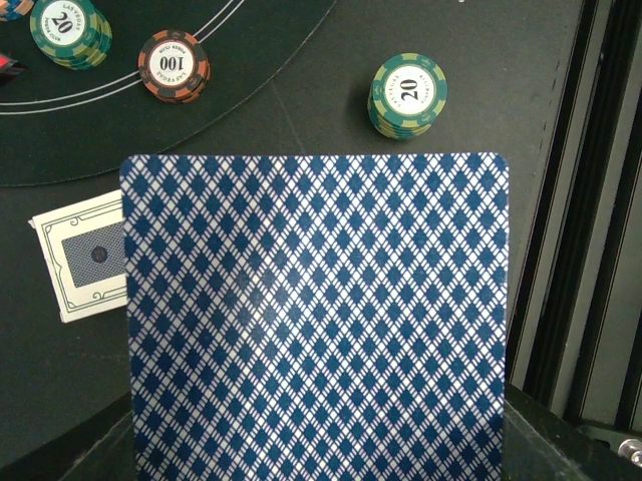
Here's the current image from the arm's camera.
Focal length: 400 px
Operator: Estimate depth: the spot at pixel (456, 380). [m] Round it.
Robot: about 0.06 metres
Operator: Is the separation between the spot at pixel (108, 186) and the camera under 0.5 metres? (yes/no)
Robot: yes
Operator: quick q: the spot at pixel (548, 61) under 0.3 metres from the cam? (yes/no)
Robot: yes
